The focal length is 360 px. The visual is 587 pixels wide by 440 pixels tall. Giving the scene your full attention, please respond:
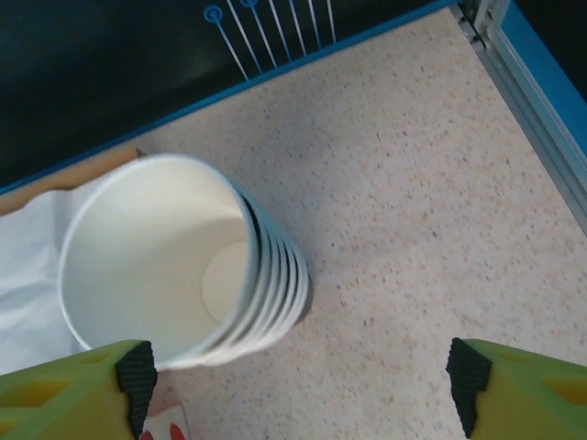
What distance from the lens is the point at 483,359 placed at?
0.076m

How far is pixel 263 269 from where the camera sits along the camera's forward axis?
154 mm

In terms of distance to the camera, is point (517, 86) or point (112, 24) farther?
point (517, 86)

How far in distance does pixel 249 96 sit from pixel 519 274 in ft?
1.059

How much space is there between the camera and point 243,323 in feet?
0.492

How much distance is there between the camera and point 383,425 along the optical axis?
29.3 centimetres

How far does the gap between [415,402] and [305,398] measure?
9.2 cm

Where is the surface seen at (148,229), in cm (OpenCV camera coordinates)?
(-7.6, 0.3, 18.6)

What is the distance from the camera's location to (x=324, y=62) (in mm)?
397

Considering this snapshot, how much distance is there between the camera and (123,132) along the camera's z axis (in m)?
0.436

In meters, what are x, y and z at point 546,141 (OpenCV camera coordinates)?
(0.234, -0.076, 0.330)

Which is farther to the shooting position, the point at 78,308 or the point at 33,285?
the point at 33,285

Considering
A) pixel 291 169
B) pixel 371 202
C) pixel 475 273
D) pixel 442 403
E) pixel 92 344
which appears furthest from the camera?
pixel 291 169

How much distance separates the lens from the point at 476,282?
12.07 inches

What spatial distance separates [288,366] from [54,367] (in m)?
0.269

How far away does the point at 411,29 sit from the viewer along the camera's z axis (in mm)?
385

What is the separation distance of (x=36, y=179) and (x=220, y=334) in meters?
0.453
